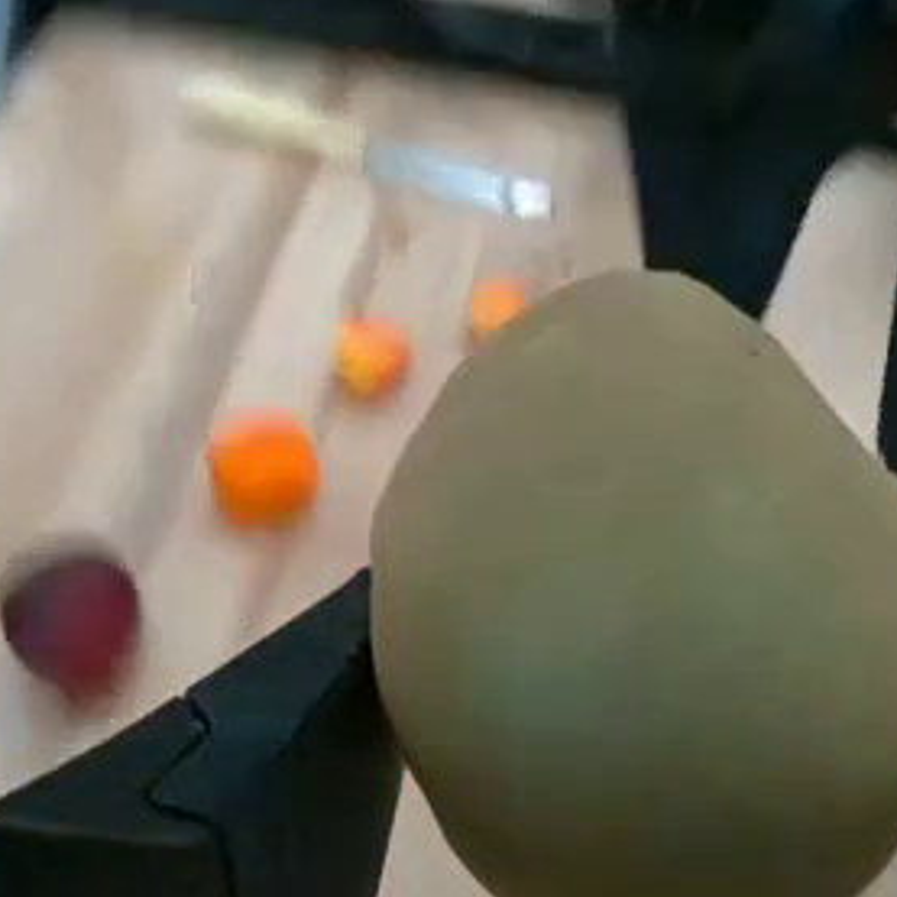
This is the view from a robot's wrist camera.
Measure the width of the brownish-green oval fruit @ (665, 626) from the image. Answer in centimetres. 4.3 centimetres
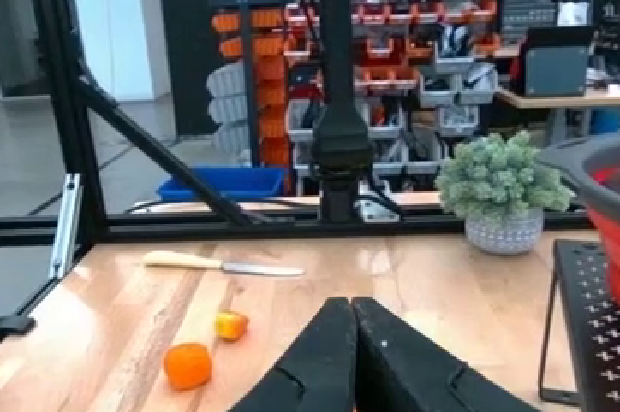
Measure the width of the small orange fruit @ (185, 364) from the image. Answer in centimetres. 3.8 centimetres
